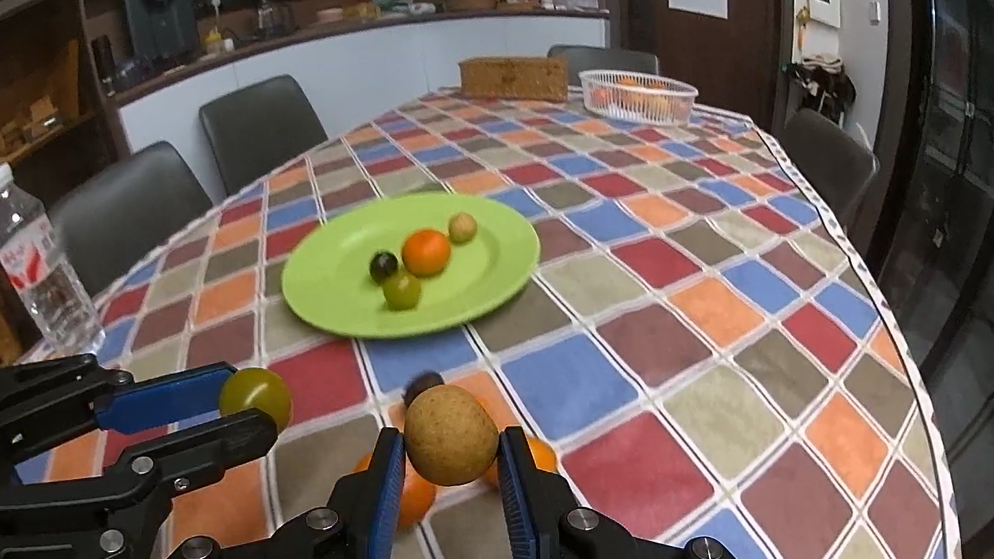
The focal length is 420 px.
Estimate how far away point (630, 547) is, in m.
0.068
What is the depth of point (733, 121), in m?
0.772
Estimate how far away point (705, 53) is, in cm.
160.6
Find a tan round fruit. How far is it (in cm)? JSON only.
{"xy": [452, 436], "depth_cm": 11.1}
